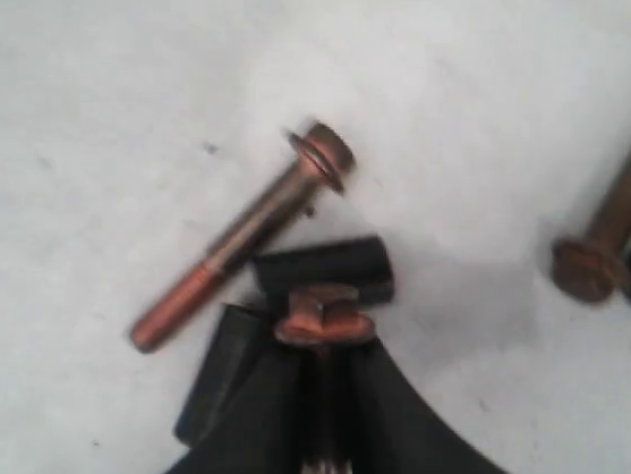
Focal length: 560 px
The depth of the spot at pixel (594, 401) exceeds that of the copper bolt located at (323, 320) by 4.0 cm.
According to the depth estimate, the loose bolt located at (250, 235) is 13.7 cm from the camera.
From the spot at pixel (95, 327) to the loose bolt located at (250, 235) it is 4.9 cm.
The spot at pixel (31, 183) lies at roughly 14.6 cm from the camera.
